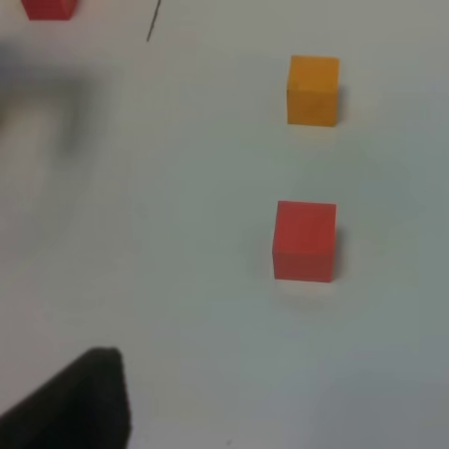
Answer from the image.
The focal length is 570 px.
### Gripper fingertips to the red cube located at (304,229), straight line: more than 0.17 m? Return a boolean.
True

### Would a straight-line move of 0.18 m from the gripper's fingertips be enough to reach the orange block located at (312,84)? Return a boolean.
False

